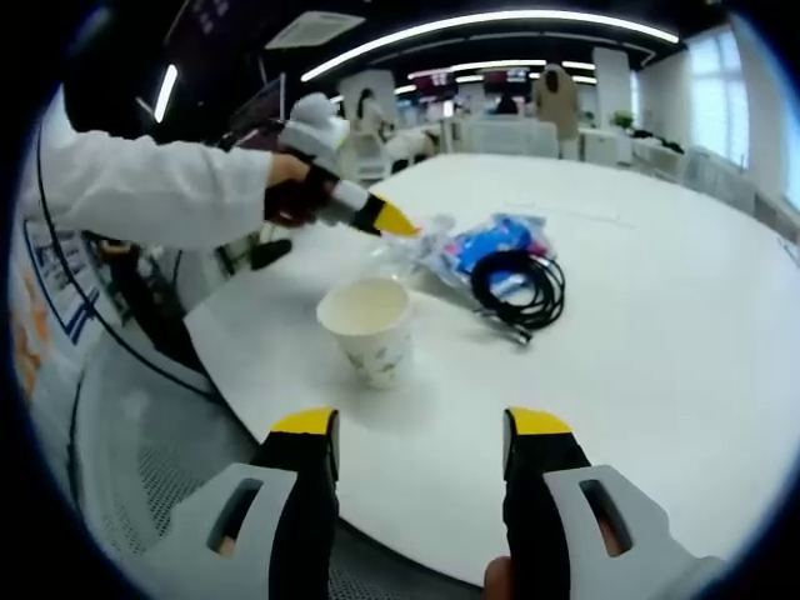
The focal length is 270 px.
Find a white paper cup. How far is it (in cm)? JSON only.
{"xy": [365, 313], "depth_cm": 22.2}
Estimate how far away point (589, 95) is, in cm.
324.6
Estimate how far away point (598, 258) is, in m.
0.321
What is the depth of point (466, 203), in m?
0.549
